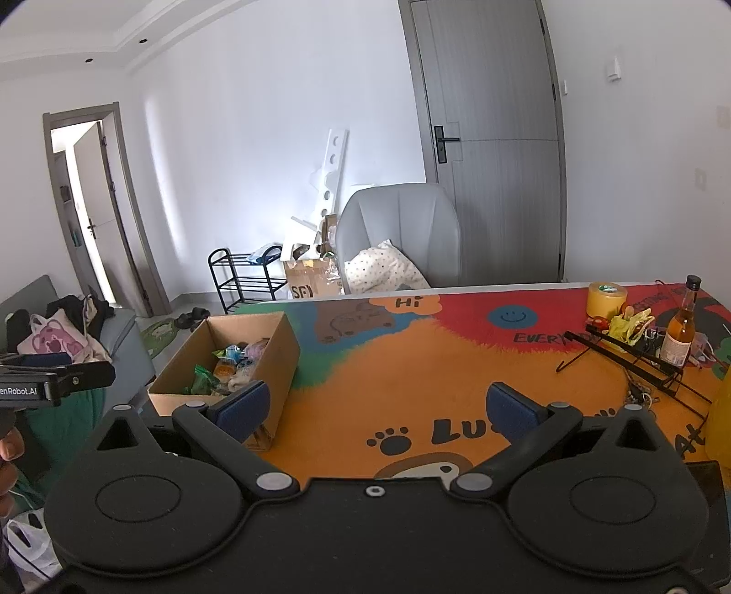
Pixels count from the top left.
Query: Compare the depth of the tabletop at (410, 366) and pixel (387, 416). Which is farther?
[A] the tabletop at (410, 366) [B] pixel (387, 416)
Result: [A]
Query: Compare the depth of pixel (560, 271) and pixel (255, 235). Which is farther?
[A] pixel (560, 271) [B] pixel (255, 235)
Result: [B]
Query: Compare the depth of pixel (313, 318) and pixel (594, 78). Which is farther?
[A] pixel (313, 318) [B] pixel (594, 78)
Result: [B]
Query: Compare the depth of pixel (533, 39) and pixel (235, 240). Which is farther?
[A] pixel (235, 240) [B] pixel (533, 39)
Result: [A]
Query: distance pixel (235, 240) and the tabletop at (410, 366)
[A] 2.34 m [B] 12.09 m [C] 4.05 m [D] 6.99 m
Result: [A]
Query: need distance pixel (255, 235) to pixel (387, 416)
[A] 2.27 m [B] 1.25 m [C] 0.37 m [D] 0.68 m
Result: [A]
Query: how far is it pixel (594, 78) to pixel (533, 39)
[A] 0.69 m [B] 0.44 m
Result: [A]
